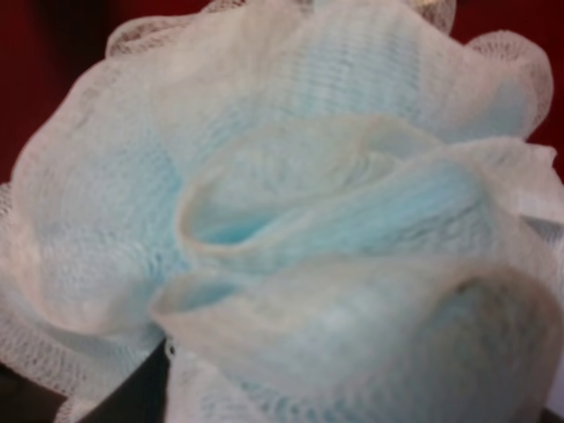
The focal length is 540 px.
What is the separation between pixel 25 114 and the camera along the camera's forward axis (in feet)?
1.018

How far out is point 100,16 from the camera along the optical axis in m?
0.291

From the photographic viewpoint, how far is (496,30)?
257 millimetres

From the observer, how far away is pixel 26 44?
301mm

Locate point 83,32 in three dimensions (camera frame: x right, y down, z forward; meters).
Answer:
(-0.109, -0.098, 0.295)

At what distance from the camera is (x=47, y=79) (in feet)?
0.991

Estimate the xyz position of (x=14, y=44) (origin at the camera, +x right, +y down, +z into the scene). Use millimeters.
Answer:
(-150, -93, 302)

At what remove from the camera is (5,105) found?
0.311 metres

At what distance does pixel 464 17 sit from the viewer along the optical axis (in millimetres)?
258

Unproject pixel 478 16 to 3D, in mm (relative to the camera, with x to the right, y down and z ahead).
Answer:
(92, -93, 257)

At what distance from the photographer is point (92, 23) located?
0.961ft

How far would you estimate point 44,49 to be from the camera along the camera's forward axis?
0.299 meters
